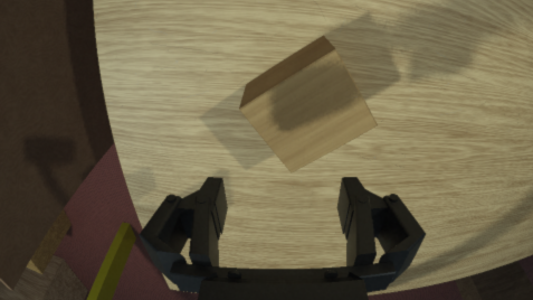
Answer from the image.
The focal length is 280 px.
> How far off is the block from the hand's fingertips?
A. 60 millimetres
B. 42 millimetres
A
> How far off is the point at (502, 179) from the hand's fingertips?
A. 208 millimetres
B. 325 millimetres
B
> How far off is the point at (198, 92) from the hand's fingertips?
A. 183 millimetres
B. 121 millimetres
B
